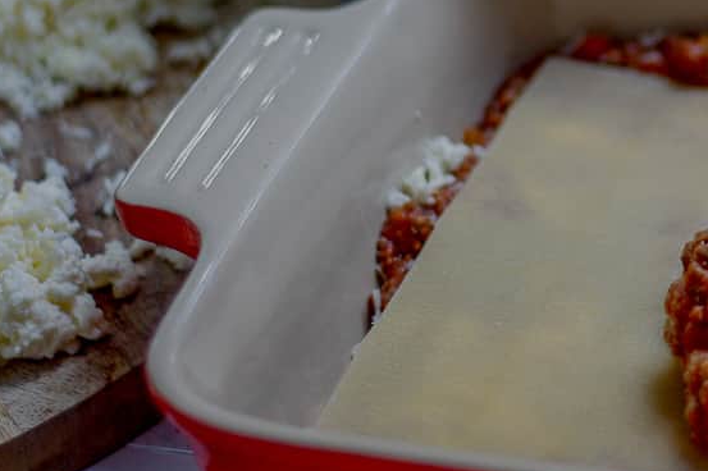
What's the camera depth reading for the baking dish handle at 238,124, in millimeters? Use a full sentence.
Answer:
From the lens, the baking dish handle at 238,124 is about 481 mm away.
